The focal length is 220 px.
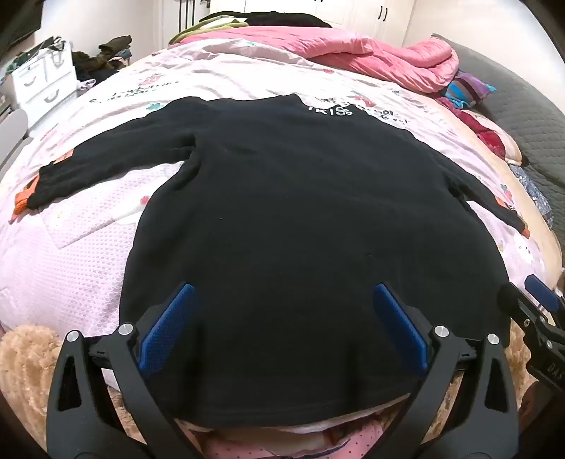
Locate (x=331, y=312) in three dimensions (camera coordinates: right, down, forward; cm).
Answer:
(3.4, 6.2, 14.2)

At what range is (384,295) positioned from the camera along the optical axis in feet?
0.321

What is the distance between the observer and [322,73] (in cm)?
58.0

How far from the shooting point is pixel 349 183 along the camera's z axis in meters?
0.234

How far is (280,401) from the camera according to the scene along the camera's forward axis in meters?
0.102

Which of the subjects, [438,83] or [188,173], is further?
[438,83]

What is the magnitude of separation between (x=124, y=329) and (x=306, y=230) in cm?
14.9

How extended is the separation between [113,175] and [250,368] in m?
0.243

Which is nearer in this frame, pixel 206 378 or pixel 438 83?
pixel 206 378

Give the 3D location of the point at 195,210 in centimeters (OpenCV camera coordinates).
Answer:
(-7.1, -1.1, 17.0)

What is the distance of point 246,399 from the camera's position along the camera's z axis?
10.1cm

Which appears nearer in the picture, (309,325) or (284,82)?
(309,325)

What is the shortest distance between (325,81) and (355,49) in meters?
0.526

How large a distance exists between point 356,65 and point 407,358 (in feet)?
3.705

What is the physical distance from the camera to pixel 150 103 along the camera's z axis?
316 millimetres

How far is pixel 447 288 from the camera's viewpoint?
16.3cm

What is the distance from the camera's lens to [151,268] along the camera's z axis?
0.134 metres
